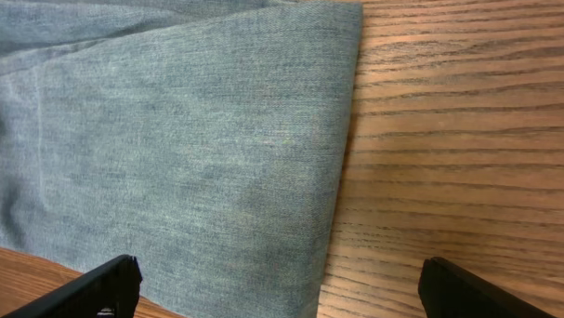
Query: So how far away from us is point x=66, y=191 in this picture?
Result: approx. 26cm
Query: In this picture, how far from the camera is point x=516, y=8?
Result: approx. 14cm
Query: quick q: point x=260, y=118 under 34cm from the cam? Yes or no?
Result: yes
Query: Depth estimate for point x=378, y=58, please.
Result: approx. 17cm
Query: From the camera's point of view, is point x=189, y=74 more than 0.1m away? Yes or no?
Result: yes
